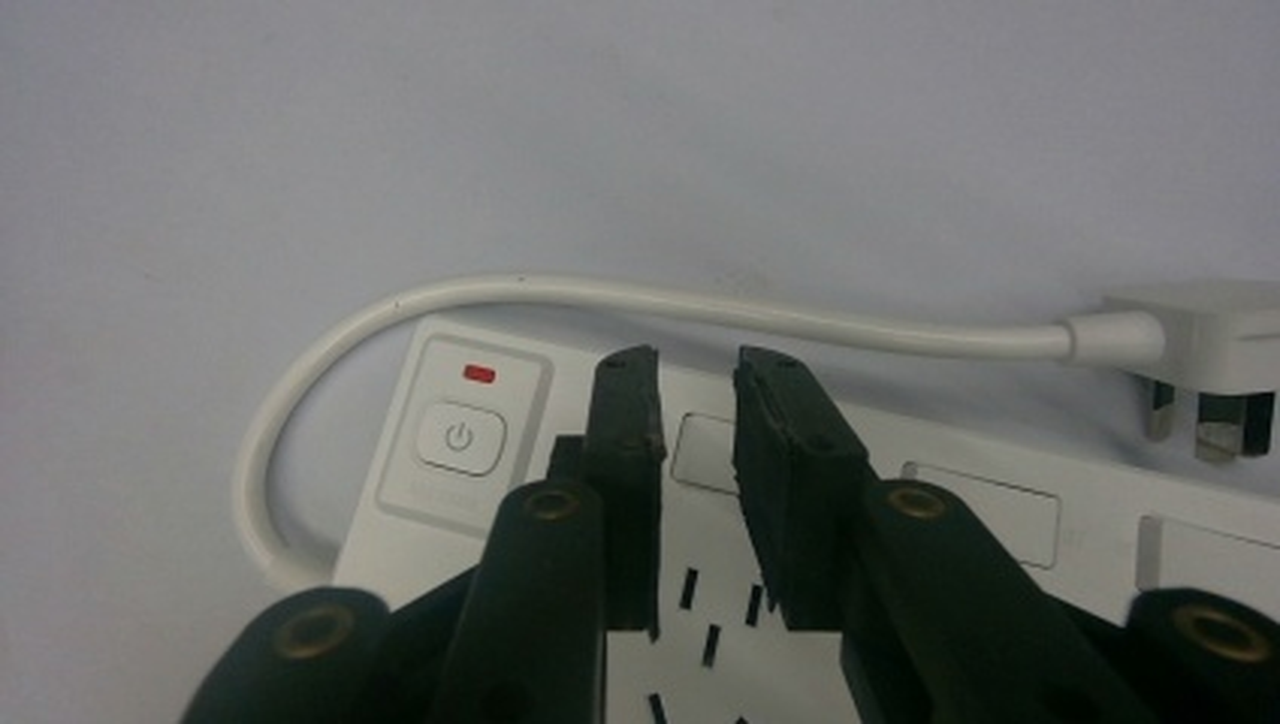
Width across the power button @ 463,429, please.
about 1.3 cm
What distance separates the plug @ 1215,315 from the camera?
about 12.0 cm
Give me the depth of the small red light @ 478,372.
about 13.6 cm
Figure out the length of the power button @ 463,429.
about 1.8 cm
